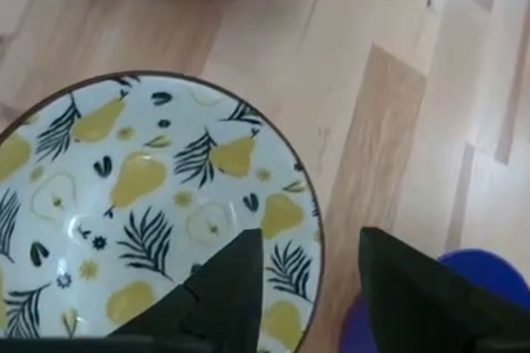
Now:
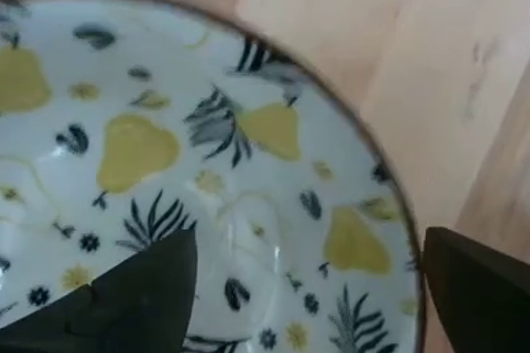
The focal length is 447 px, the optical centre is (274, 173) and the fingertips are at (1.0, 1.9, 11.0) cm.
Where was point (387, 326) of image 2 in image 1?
[305, 252]
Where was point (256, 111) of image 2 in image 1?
[226, 144]
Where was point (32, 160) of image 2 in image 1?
[76, 178]
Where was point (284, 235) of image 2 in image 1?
[232, 228]
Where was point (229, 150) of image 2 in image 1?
[200, 175]
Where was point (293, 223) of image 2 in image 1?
[238, 218]
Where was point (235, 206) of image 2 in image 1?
[199, 214]
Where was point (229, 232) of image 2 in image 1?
[194, 232]
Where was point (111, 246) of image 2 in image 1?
[115, 246]
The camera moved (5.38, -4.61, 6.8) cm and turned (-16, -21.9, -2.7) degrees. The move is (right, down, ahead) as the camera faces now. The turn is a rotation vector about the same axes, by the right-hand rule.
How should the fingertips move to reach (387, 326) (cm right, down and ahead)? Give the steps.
In image 1: (305, 252)
Lens distortion: small
Corrected for the turn = (305, 252) rotated by (16, 21.9, 2.7) degrees = (489, 132)
Parallax in y = 132 - 326 = -194 px
Pixels from centre = 132 - 173 = -41 px
Depth = (focal length · move down - pixels from centre · move ahead) / parallax = (447 · (-4.61) - (-41) · 6.8) / (-194) = (-2060.67 - (-278.8)) / (-194) = -1781.87 / (-194) = 9.2 cm
Right of the camera = (x - centre x) · depth / focal length = (387 - 274) · 9.2 / 447 = 2.3 cm
Down from the camera = (y - centre y) · depth / focal length = (326 - 173) · 9.2 / 447 = 3.1 cm
From the fingertips = (right, down, depth) - fingertips = (2.3, 3.1, 9.2) - (1.0, 1.9, 11.0) = (1.3, 1.2, -1.8) cm
Between the fingers? yes
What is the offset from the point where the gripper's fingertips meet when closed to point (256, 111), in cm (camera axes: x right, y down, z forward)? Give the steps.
In image 1: (226, 144)
Lens distortion: small
Corrected for the turn = (226, 144) rotated by (16, 21.9, 2.7) degrees = (409, 10)
Parallax in x = 409 - 256 = 153 px
Pixels from centre = 409 - 274 = 135 px
Depth = (focal length · move right - pixels from centre · move ahead) / parallax = (447 · 5.38 - 135 · 6.8) / 153 = (2404.86 - 918) / 153 = 1486.86 / 153 = 9.7 cm
Right of the camera = (x - centre x) · depth / focal length = (256 - 274) · 9.7 / 447 = -0.4 cm
Down from the camera = (y - centre y) · depth / focal length = (111 - 173) · 9.7 / 447 = -1.3 cm
From the fingertips = (right, down, depth) - fingertips = (-0.4, -1.3, 9.7) - (1.0, 1.9, 11.0) = (-1.4, -3.2, -1.3) cm
Between the fingers? no
